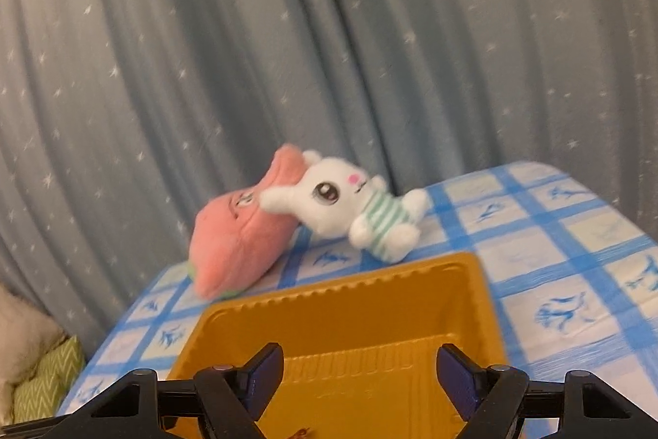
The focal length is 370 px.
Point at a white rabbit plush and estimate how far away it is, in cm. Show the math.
Pixel: (337, 201)
Edge pixels: (295, 185), (419, 231)
Size in pixels = √((419 − 295)² + (231 − 185)²) = 132 px
Actual size ≈ 15.1 cm
Distance = focal length × actual size ÷ size in pixels = 370 × 15.1 ÷ 132 = 42.3 cm
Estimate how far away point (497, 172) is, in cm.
57.9
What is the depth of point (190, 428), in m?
0.248
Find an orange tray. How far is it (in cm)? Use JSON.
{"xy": [359, 340], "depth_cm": 32.8}
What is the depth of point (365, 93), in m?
0.586
